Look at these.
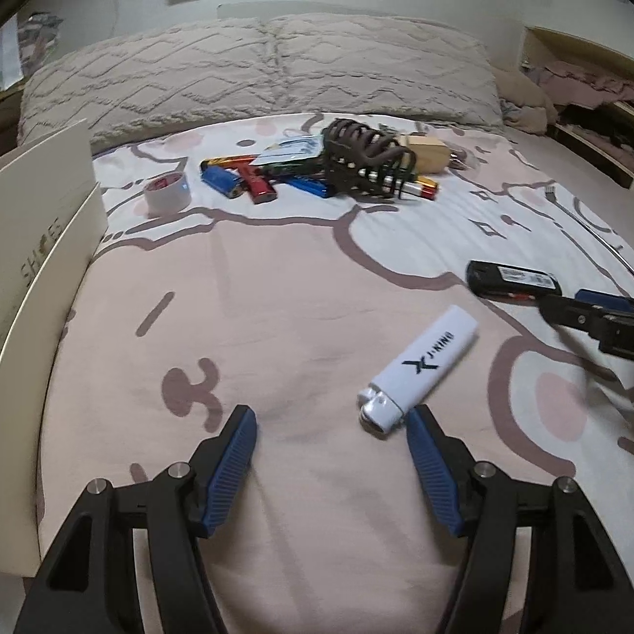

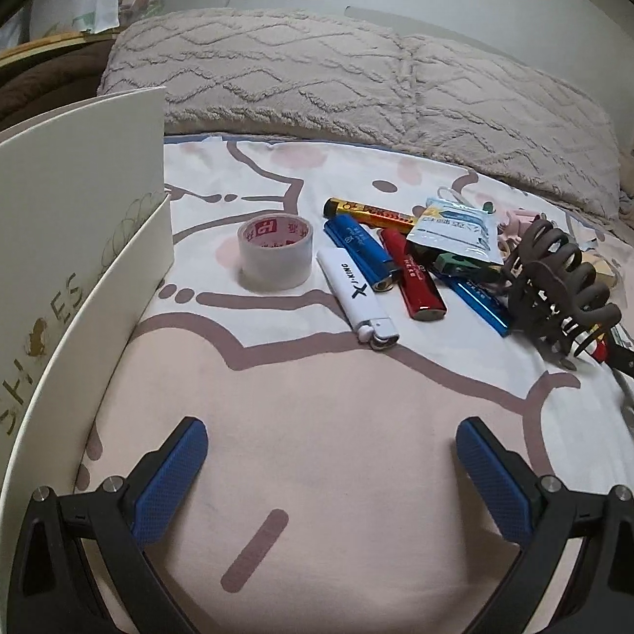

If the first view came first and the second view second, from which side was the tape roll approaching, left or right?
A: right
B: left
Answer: B
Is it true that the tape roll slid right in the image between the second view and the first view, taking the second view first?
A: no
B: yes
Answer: A
